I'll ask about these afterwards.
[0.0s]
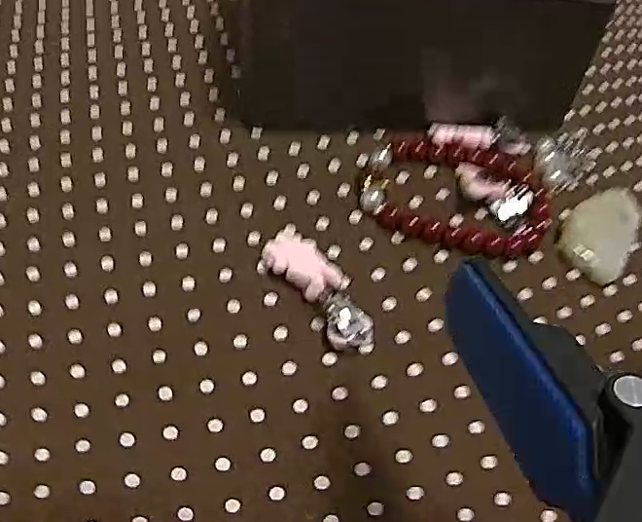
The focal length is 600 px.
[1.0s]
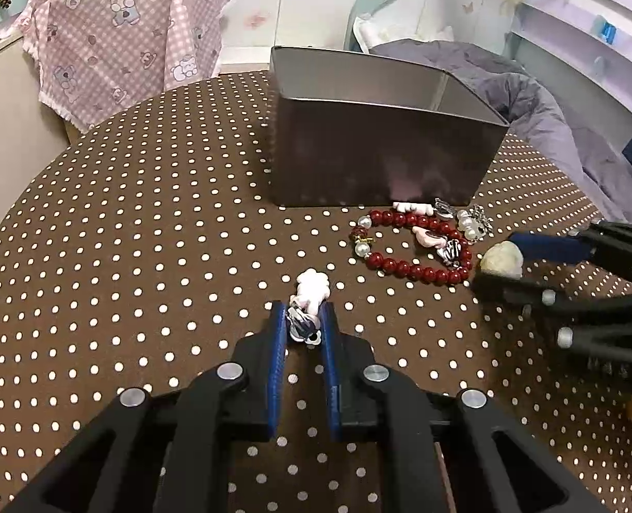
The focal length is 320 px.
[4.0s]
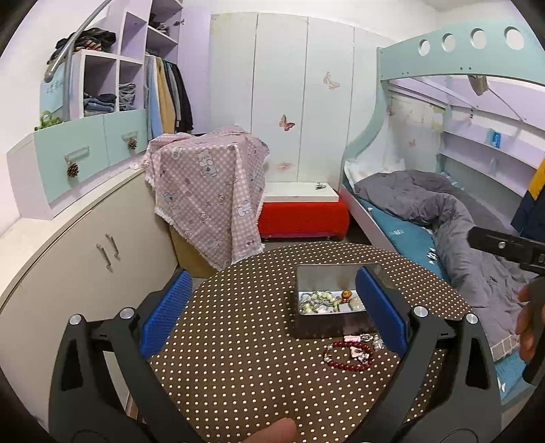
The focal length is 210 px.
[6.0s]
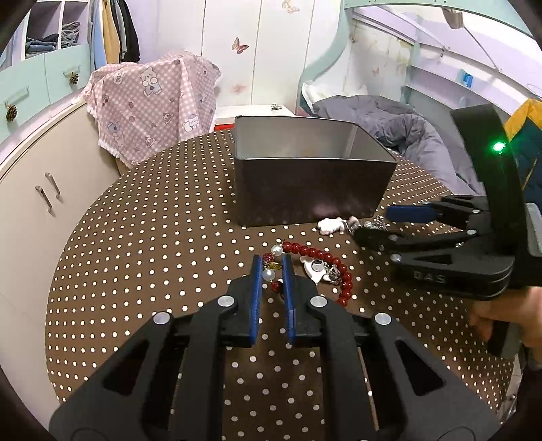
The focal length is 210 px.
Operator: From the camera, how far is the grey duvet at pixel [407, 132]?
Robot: Estimated at 90 centimetres.
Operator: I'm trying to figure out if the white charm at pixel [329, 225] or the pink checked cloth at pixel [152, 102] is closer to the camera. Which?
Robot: The white charm is closest.
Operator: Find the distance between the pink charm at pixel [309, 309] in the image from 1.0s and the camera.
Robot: Maybe 13 centimetres.
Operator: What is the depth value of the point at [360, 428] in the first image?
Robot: Estimated at 16 centimetres.
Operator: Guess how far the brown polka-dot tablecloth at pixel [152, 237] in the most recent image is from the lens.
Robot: Depth: 16 centimetres.
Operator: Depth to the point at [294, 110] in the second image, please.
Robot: Maybe 13 centimetres.
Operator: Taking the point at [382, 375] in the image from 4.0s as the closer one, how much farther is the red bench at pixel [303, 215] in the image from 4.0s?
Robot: Depth difference is 132 centimetres.
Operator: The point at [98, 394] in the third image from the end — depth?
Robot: Roughly 10 centimetres.
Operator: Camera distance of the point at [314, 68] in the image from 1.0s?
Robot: 20 centimetres, roughly.
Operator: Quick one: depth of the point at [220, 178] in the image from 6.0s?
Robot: Maybe 23 centimetres.
